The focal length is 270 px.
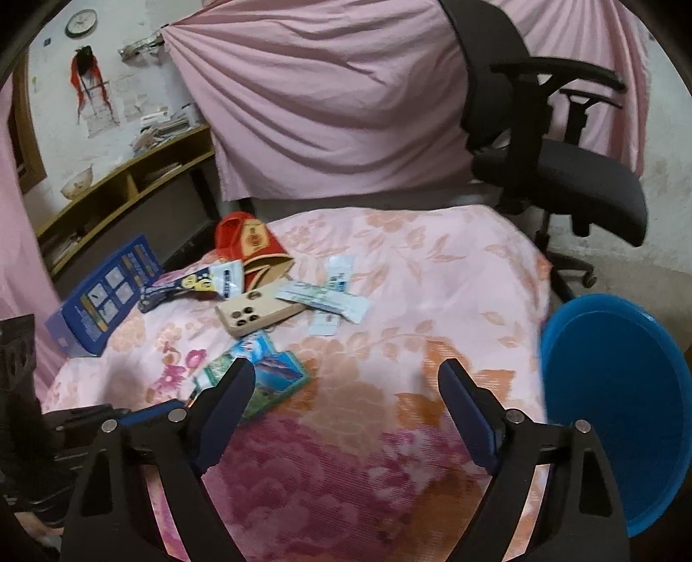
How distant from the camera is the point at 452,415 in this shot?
92 millimetres

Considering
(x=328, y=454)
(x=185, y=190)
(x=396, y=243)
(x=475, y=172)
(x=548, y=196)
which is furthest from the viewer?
(x=185, y=190)

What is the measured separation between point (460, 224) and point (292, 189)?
95.6cm

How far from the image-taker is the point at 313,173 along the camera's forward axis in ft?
3.23

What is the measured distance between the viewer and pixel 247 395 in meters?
0.10

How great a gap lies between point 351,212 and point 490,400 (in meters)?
0.24

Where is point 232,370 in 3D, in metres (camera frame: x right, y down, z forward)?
(-0.045, 0.033, 0.098)

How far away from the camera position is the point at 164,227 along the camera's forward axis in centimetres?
114.7

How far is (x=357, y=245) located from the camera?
245mm

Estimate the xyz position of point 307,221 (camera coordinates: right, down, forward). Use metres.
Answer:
(-0.041, -0.077, 0.298)

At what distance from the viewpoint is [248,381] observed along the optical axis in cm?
10.4

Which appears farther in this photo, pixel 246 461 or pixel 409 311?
pixel 409 311

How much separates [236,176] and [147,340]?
1.08 m

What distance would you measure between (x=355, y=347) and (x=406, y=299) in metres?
0.05

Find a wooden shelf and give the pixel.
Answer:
(121, 186)

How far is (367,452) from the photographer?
114 mm

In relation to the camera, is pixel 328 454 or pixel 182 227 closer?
pixel 328 454

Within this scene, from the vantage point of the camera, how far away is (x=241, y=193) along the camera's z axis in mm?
1161

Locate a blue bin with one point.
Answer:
(614,411)

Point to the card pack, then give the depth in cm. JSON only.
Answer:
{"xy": [277, 372], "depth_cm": 15.5}

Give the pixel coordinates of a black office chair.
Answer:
(562, 173)
